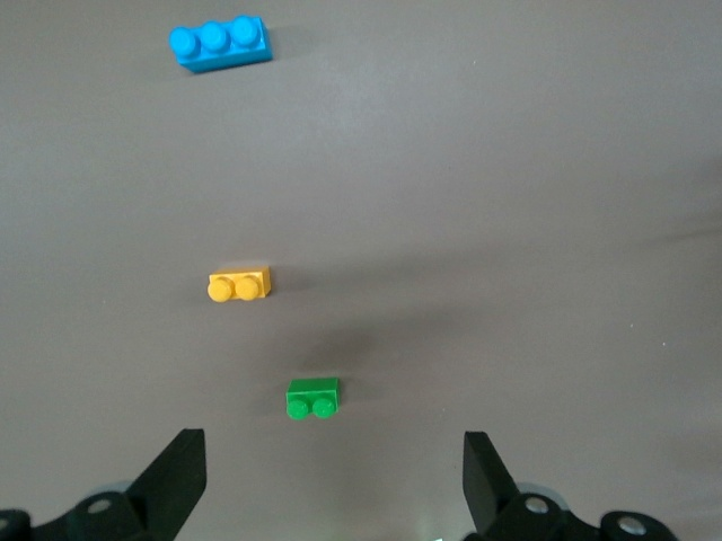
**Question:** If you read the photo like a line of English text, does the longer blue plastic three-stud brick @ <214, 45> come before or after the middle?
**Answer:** before

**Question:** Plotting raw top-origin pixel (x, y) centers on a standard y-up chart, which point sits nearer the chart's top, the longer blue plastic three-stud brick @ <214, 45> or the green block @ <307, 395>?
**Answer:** the green block

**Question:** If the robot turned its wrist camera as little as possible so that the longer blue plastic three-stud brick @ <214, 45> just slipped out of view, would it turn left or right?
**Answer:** right

